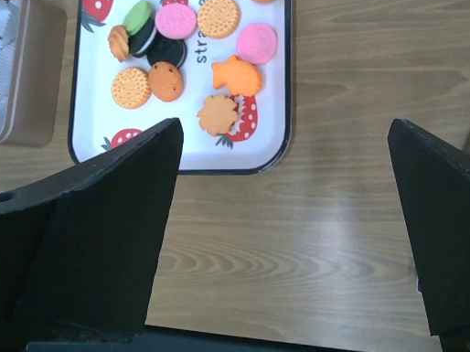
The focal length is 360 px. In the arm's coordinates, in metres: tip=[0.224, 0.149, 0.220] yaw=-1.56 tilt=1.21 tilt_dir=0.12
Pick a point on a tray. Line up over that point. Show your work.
Tray: at (255, 144)
Spot straight below the gripper: (341, 214)
Offset right in the image ≈ -0.079 m
Offset up in the image ≈ 0.069 m
Image right, in the arm's axes = (cos(yaw), sin(yaw)) = (cos(-1.56), sin(-1.56)) = (0.011, -1.000)
Image up, in the arm's axes = (-sin(yaw), cos(yaw)) = (1.000, 0.011)
Move = offset right × image right + offset up × image up = -0.079 × (0.011, -1.000) + 0.069 × (1.000, 0.011) = (0.068, 0.080) m
Goal = tip + move = (0.224, 0.149) + (0.068, 0.080) = (0.292, 0.229) m
Distance to move = √(0.068² + 0.080²) = 0.105 m
Lined up before the move (within 0.02 m)? 0.105 ≥ 0.02, so no
